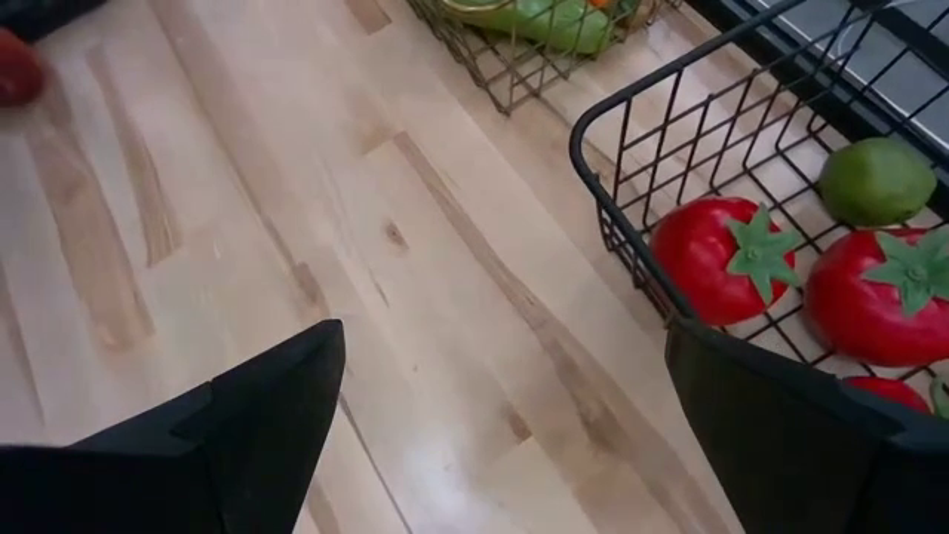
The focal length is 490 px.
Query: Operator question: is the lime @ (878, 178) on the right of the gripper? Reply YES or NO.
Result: YES.
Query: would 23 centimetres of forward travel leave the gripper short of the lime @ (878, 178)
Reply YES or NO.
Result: NO.
